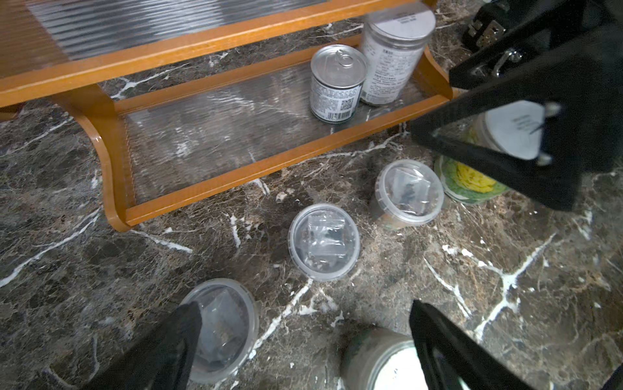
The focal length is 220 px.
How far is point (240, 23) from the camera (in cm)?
18.3
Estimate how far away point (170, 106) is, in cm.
34.5
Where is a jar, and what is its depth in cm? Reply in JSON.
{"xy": [507, 130], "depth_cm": 21.9}
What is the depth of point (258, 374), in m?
0.218
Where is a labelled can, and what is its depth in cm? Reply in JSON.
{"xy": [338, 64], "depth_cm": 28.5}
